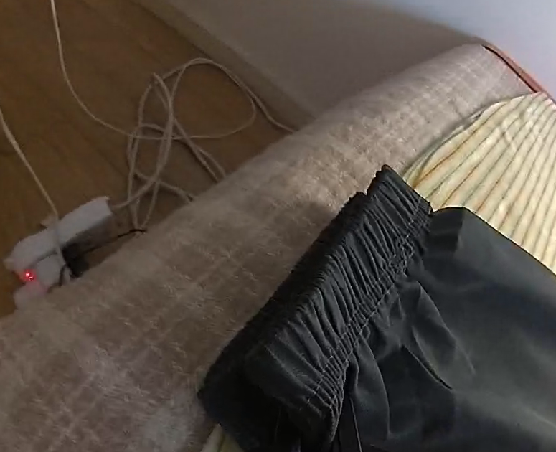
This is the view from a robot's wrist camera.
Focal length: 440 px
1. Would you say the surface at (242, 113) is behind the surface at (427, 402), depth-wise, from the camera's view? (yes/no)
Yes
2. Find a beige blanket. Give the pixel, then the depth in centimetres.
(124, 310), 13.7 centimeters
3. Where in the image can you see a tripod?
Not in the image
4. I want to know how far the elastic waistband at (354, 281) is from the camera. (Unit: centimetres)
14.6 centimeters
